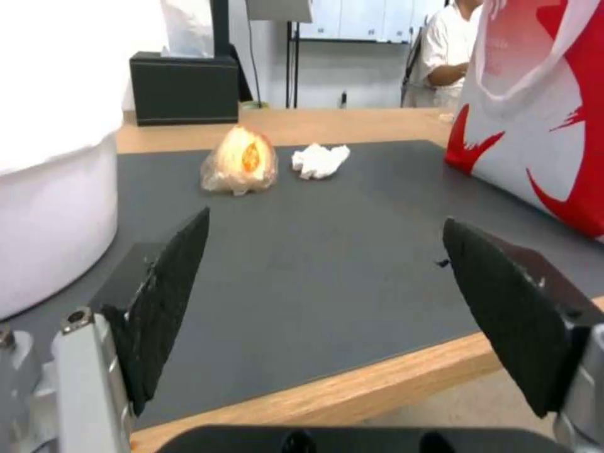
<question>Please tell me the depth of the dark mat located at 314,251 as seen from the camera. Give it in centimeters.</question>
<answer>By my estimate, the dark mat located at 314,251 is 31.3 cm from the camera.</answer>
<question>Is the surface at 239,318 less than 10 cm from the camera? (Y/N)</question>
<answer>N</answer>
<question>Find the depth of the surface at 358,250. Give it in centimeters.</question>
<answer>The range from the camera to the surface at 358,250 is 31.9 cm.</answer>
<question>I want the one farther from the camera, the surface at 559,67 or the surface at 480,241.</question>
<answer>Comparing how far the surface at 559,67 and the surface at 480,241 are from the camera, the farther is the surface at 559,67.</answer>
